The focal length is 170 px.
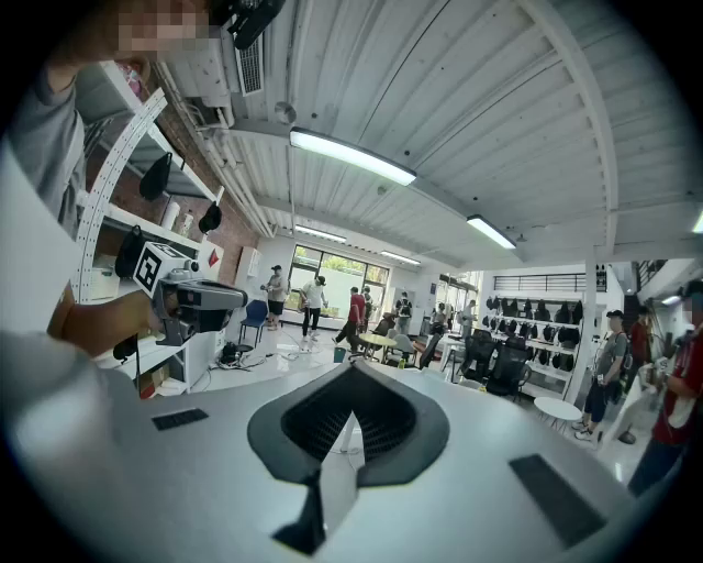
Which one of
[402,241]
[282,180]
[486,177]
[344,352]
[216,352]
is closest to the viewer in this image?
[486,177]

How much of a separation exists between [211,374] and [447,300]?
6.406m

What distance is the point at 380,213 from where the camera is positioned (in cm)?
298.5

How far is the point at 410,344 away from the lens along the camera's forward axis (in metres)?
2.645

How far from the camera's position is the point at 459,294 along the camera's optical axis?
218.03 inches

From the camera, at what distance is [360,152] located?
1224 millimetres

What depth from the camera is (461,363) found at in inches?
94.10

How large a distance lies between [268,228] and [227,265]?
137.9cm

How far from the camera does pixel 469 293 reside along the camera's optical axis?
222.43 inches

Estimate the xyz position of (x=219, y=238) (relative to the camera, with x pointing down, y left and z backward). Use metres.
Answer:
(-0.758, 2.324, -2.408)

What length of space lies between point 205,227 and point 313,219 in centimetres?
243.1

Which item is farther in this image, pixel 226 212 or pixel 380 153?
pixel 226 212

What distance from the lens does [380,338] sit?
2625mm

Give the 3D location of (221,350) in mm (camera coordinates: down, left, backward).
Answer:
(1050, 2001, -2054)

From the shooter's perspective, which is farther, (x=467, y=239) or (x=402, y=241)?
(x=402, y=241)

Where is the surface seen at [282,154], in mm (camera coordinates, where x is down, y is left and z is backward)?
(-1683, 920, -1800)

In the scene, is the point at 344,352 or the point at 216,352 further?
the point at 344,352

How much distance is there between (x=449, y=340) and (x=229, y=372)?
392.5cm

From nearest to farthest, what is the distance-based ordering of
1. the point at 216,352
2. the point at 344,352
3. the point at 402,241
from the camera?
the point at 216,352 → the point at 344,352 → the point at 402,241

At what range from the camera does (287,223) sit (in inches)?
173.90

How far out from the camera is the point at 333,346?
3.803 meters

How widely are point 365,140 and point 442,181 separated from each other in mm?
1075

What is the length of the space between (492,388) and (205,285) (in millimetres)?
2910
